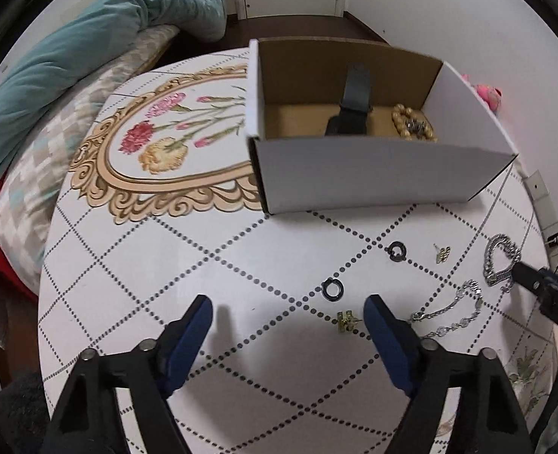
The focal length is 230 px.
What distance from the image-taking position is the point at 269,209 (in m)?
0.15

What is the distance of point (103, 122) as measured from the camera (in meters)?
0.22

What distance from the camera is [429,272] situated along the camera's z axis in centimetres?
13.2

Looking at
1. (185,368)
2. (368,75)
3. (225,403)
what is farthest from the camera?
(368,75)

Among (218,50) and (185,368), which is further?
(218,50)

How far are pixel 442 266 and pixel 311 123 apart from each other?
15.4 centimetres

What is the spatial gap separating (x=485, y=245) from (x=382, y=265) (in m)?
0.11

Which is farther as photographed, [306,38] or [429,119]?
[429,119]

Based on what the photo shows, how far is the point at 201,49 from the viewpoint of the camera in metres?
1.12

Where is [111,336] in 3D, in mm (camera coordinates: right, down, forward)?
(-124, 78, 122)

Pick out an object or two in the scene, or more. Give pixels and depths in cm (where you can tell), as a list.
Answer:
- white cardboard box [372,174]: 11.5 cm
- table [142,317]: 12.8 cm
- thin silver chain [464,323]
- wooden bead bracelet [414,123]
- teal duvet [78,50]
- black watch [351,106]: 13.1 cm

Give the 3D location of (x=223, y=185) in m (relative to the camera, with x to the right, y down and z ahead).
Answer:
(-0.040, -0.031, 0.164)

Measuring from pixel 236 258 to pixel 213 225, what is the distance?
0.094 ft

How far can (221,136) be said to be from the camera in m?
0.18

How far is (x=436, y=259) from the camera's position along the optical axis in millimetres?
135

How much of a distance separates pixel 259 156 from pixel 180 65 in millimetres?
289

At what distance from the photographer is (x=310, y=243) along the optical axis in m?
0.14

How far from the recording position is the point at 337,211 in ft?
0.50
